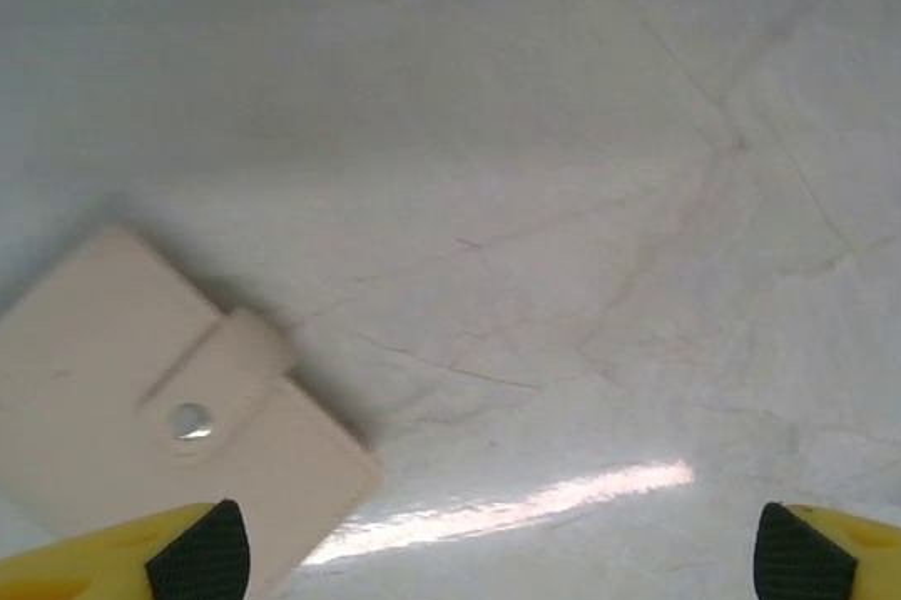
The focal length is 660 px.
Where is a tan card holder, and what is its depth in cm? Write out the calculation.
Location: (127, 401)
Edges: (20, 302), (302, 558)
Size in pixels = sqrt((302 - 20)**2 + (558 - 302)**2) = 381 px
Real size ~ 10.8 cm
Depth = focal length * real size / size in pixels = 660 * 10.8 / 381 = 18.7 cm
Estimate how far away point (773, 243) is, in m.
0.227
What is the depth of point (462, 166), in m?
0.205
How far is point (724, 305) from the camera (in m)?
0.226
